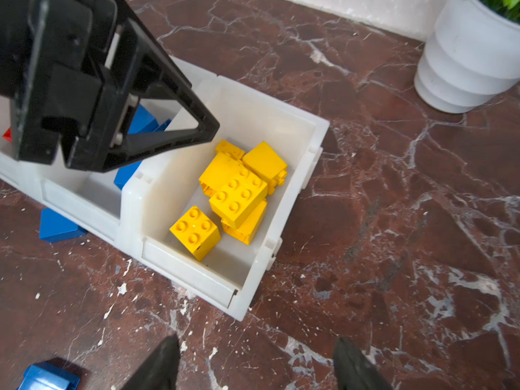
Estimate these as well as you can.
Q1. If the camera rolled a half turn around its lens axis, which side of the image would the white container near x=480, y=52 be on, right or left?
A1. Left.

Q2. To hold on to the white container near x=480, y=52 for as long as possible while panning, which way should the camera go, left or right?
A2. Right.

